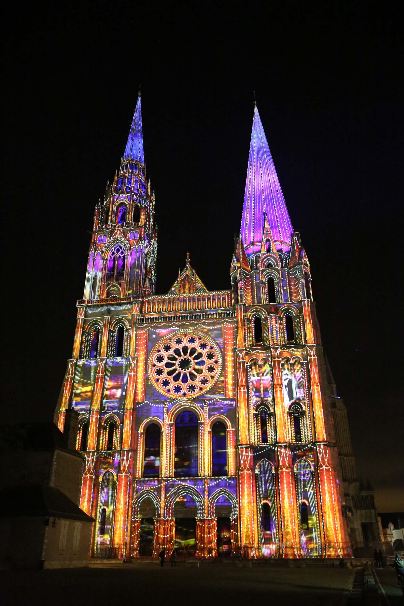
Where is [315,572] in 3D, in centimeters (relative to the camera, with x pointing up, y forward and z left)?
(-1296, 2391, -547)

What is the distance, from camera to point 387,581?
1908 cm

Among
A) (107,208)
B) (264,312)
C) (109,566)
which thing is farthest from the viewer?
(107,208)

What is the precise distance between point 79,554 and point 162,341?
18761 mm

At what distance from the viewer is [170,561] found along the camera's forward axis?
105ft

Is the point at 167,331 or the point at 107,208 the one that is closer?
the point at 167,331

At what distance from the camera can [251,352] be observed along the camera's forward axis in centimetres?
4009

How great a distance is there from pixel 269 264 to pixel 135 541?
24905mm

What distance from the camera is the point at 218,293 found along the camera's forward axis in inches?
1709

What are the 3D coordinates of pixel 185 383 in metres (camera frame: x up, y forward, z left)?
(-6.55, 40.56, 1.33)

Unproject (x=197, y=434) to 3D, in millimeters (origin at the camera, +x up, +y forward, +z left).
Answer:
(-10240, 38688, 331)

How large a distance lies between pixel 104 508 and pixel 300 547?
1424 centimetres

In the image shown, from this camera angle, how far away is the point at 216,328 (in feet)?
139

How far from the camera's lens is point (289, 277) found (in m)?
43.7

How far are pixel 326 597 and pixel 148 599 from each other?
451cm

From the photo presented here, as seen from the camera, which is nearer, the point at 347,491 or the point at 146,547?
the point at 146,547

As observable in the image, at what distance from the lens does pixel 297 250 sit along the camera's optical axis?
44844 millimetres

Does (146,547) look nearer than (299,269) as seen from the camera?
Yes

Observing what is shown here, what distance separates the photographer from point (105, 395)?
4022cm

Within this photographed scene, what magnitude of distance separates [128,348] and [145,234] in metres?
12.1

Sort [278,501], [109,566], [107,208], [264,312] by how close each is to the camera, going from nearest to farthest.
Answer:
[109,566]
[278,501]
[264,312]
[107,208]

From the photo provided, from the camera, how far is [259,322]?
4228cm

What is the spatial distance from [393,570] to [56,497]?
771 inches
